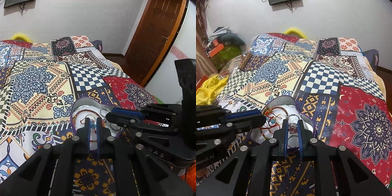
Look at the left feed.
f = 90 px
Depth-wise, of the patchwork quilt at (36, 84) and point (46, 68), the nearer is the patchwork quilt at (36, 84).
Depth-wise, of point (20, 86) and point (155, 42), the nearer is point (20, 86).
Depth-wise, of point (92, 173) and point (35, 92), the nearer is point (92, 173).
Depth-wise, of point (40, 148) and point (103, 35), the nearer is point (40, 148).
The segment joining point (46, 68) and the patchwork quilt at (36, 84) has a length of 6 cm.
